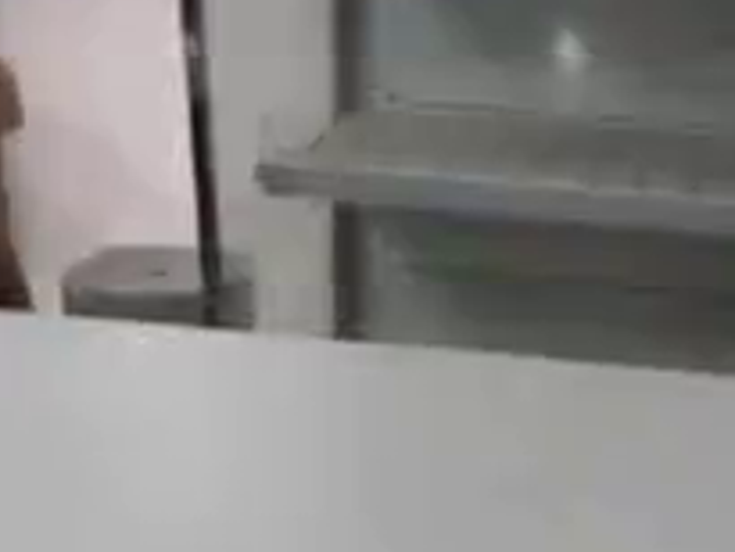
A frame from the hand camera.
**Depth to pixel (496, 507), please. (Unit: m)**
Approx. 0.46 m

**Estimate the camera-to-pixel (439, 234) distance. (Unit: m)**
Approx. 1.70 m

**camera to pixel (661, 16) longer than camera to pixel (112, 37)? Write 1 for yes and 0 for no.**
0

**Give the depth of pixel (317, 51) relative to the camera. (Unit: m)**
Approx. 1.57 m

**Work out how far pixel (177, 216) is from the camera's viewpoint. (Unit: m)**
Approx. 2.10 m

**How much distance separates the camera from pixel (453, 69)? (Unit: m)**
Approx. 1.66 m

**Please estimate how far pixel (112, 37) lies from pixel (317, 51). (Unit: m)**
Approx. 0.59 m

